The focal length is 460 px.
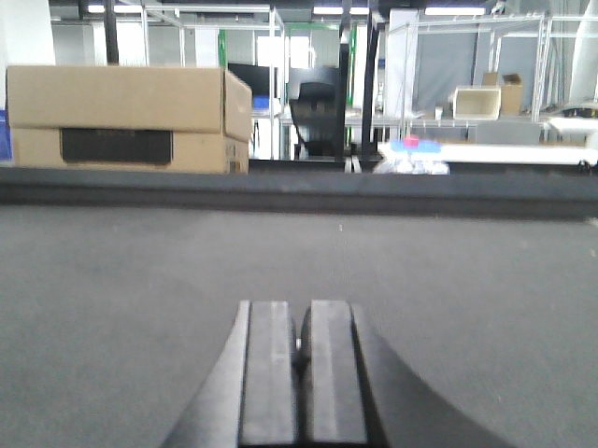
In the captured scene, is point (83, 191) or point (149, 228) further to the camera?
point (83, 191)

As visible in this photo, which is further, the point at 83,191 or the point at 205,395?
the point at 83,191

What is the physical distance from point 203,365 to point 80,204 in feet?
2.392

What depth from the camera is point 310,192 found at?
92.4cm

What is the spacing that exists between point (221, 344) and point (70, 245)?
0.410m

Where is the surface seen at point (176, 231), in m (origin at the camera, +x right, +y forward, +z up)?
(-0.214, 0.808, -0.039)

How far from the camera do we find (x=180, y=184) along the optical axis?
0.953 meters

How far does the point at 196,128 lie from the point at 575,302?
0.721m

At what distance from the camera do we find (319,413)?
0.081 m

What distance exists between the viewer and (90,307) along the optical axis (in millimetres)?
517

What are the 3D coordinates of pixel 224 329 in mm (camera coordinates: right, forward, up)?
(-75, 469, -122)

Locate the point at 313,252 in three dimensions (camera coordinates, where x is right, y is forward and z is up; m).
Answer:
(0.022, 0.702, -0.066)

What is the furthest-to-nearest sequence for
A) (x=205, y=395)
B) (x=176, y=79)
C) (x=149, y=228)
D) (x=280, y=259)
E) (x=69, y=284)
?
1. (x=176, y=79)
2. (x=149, y=228)
3. (x=280, y=259)
4. (x=69, y=284)
5. (x=205, y=395)

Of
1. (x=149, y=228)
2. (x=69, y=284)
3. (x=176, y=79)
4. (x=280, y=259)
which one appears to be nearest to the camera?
(x=69, y=284)

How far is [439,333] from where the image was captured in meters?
0.464

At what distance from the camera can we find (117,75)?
3.118 ft

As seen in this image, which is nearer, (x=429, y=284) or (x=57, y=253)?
(x=429, y=284)

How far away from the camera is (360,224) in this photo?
0.849 meters

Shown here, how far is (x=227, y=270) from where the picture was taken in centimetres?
62.5

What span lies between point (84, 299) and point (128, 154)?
0.496 metres

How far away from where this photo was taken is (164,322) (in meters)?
0.481

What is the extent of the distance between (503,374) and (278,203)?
60.2 cm

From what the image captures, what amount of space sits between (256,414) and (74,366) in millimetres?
387
